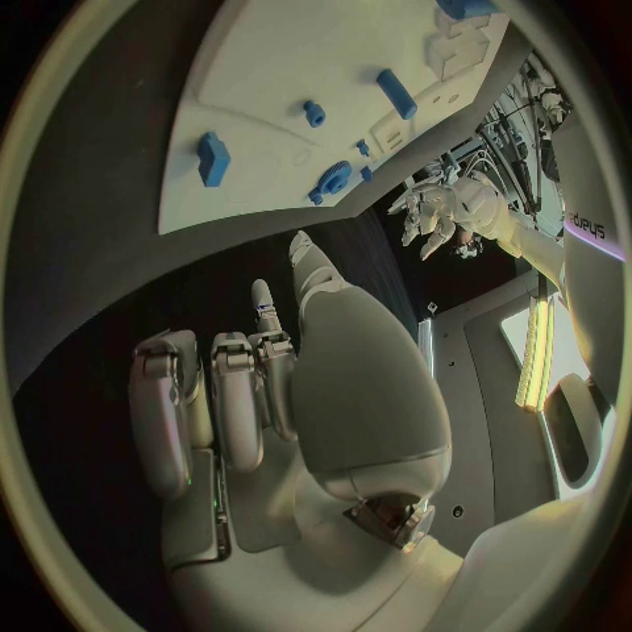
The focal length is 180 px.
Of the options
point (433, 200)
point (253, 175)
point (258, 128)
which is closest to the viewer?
point (258, 128)

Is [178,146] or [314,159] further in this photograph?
[314,159]

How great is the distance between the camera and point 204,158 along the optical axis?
83 mm

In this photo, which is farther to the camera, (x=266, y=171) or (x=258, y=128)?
(x=266, y=171)

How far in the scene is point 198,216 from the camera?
5.91 inches

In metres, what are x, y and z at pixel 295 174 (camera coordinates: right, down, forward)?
(-0.021, -0.145, 0.200)

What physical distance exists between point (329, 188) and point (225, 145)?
193mm

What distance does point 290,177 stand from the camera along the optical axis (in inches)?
7.83

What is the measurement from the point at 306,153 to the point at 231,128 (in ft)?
0.341

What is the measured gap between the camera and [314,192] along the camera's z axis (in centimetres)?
26.7

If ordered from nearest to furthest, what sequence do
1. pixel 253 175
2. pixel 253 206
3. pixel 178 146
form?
pixel 178 146
pixel 253 175
pixel 253 206

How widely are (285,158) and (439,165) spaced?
1847 mm

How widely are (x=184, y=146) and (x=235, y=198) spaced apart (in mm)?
91

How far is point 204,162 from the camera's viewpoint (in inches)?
3.32

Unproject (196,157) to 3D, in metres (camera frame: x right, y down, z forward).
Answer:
(-0.083, -0.091, 0.092)

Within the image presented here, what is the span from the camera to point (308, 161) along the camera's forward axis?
0.614 ft

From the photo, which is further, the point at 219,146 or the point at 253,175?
the point at 253,175

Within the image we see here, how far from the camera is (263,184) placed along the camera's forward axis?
18.0 cm

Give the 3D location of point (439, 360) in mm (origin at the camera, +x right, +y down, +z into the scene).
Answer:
(1636, 459, 1907)

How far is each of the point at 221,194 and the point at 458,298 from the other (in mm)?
3363

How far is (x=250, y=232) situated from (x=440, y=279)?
10.138ft

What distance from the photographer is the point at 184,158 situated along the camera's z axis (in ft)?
0.281

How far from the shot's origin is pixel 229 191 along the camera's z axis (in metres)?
0.153
